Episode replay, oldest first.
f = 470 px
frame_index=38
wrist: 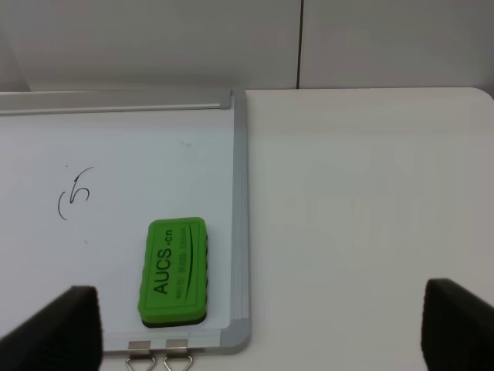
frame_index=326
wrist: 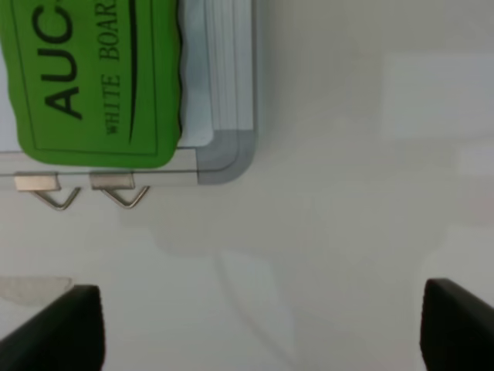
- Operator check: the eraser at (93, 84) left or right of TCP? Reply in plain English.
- left
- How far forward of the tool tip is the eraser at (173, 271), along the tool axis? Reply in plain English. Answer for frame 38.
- Roughly 26.4 centimetres.
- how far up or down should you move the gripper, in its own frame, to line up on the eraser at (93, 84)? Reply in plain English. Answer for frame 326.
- Just 4.3 centimetres up.
